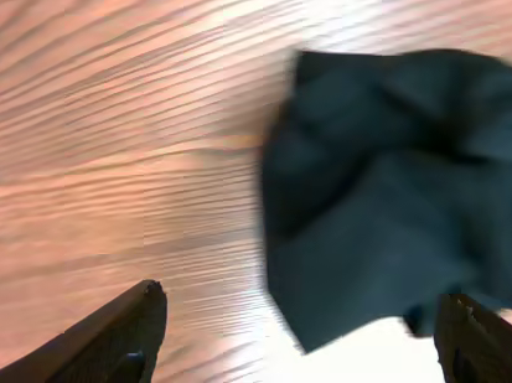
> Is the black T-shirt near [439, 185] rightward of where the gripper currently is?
Yes
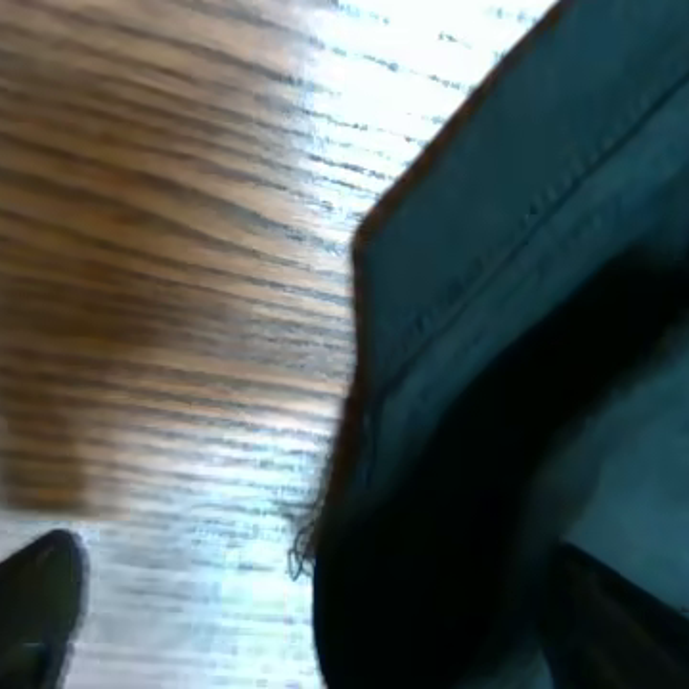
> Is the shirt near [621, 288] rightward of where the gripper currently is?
Yes
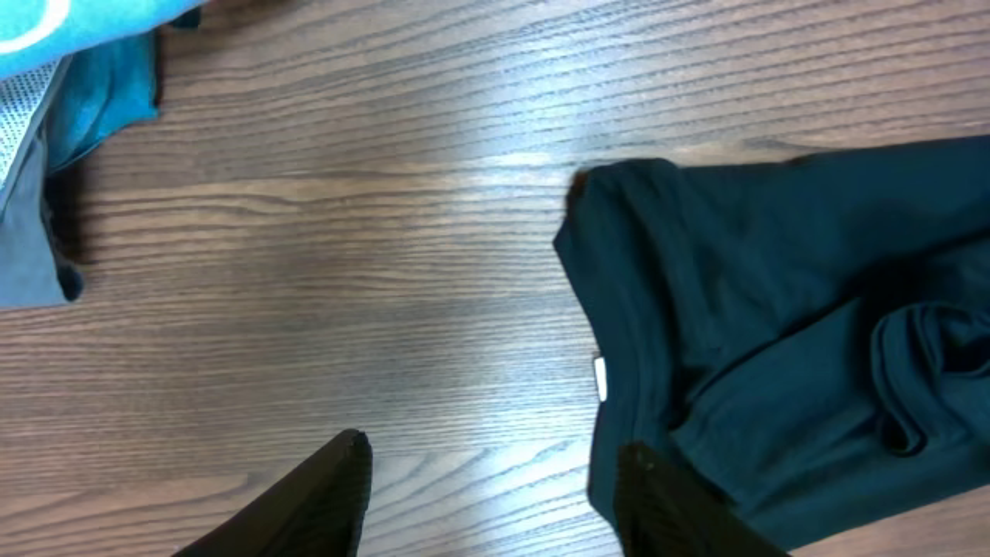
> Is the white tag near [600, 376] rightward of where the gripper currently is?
Yes
